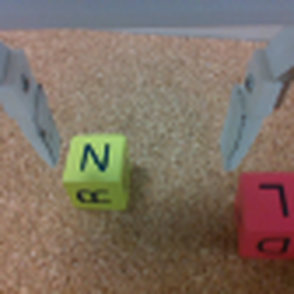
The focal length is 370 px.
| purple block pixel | no purple block in view |
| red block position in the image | column 267, row 215 |
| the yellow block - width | 0.037 m |
